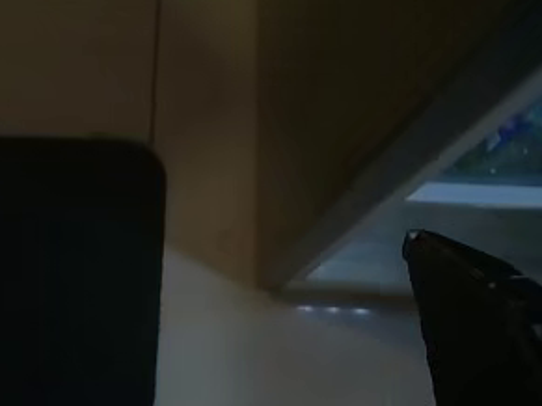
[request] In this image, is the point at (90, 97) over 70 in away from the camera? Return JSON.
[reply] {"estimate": false}
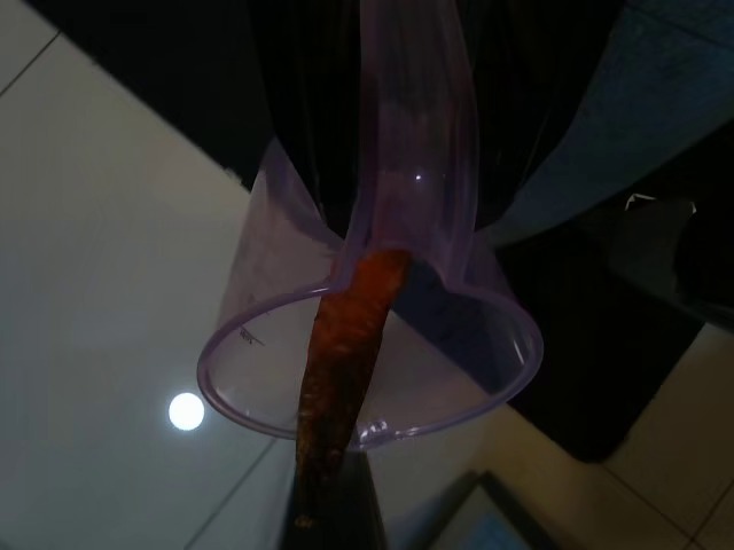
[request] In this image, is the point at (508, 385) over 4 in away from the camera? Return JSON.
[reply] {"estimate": true}
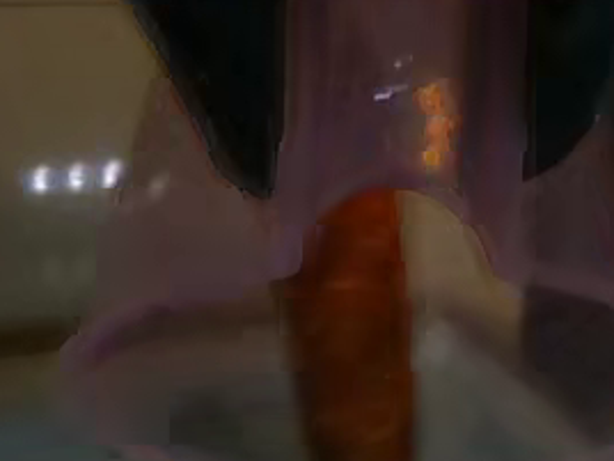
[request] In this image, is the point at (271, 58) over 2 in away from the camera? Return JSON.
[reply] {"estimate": true}
